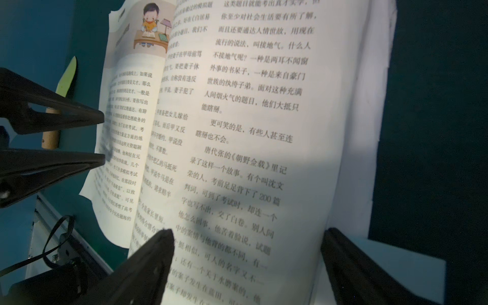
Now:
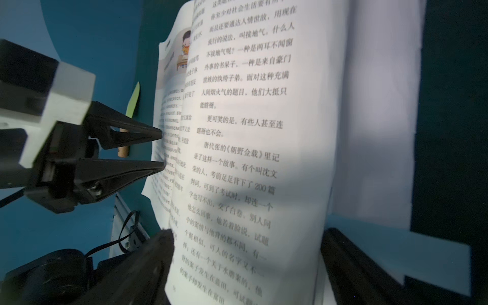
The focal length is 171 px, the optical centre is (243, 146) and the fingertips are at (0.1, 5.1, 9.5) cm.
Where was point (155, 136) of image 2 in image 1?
[95, 119]
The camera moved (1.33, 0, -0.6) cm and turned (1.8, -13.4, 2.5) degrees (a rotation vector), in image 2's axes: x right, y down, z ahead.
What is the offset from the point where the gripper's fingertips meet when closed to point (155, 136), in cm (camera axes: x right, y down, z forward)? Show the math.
Match in image 1: (95, 119)
Lens distortion: small
Corrected for the turn = (95, 119) rotated by (-1.8, 13.4, -2.5) degrees = (154, 133)
Disparity in y = 133 − 136 = -3 px, too small to triangulate
Depth ≈ 22.7 cm
Right of the camera = (x − centre x) × depth / focal length = (155 − 243) × 22.7 / 171 = -11.7 cm
Down from the camera = (y − centre y) × depth / focal length = (136 − 146) × 22.7 / 171 = -1.3 cm
Offset = (right, down, depth) − fingertips = (-11.7, -1.3, 22.7) − (0.1, 5.1, 9.5) = (-11.8, -6.4, 13.2) cm
Between the fingers? no
